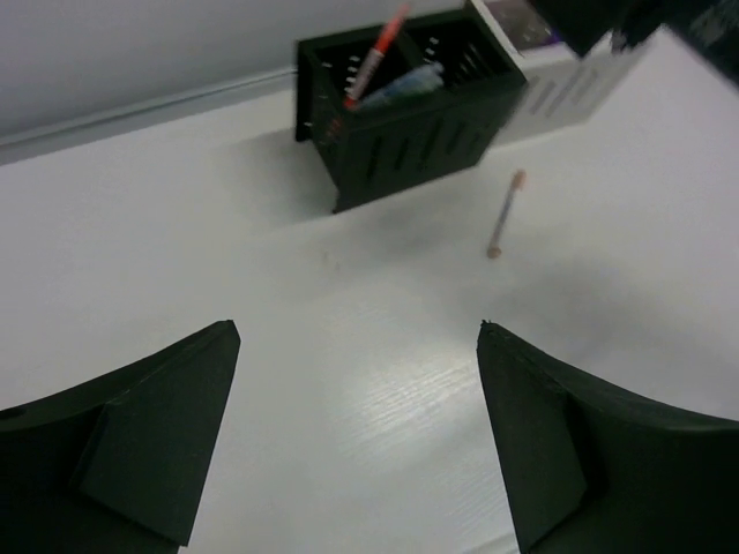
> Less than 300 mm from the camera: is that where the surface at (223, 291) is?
no
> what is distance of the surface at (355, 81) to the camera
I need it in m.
0.445 m
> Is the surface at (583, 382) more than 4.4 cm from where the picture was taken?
yes
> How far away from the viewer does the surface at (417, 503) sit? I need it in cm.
38.0 cm
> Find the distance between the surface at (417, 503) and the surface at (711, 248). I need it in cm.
46.7 cm
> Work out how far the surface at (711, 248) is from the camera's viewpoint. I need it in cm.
54.4 cm
